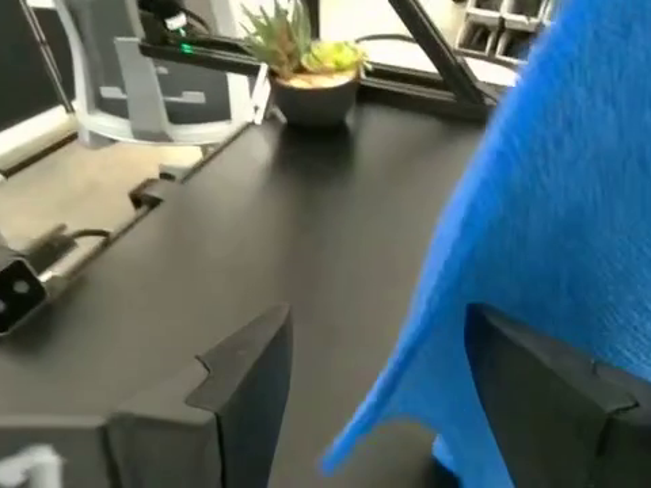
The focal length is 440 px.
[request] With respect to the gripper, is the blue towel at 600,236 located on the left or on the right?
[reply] right
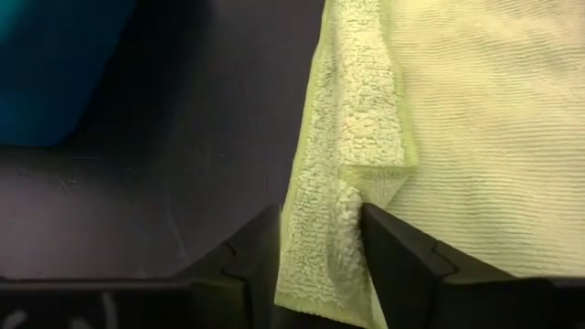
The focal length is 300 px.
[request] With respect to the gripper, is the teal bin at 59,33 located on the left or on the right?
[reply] left
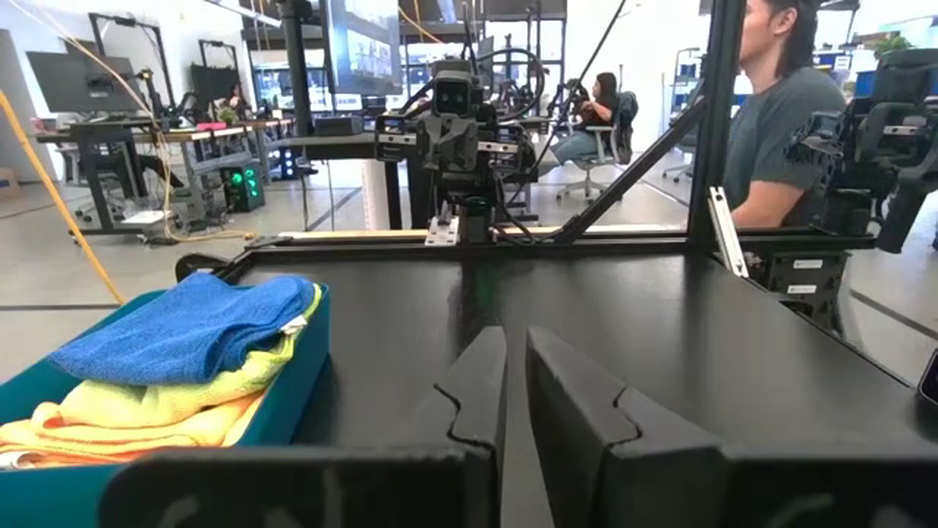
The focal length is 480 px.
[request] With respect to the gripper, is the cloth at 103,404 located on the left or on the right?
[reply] left
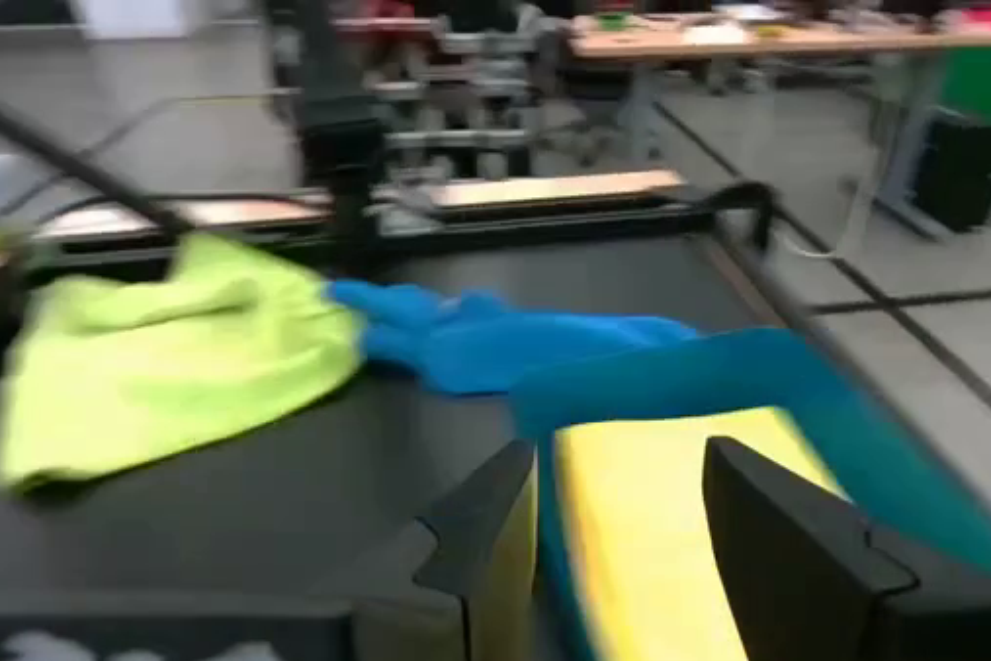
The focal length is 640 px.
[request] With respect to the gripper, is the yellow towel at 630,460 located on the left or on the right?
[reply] right
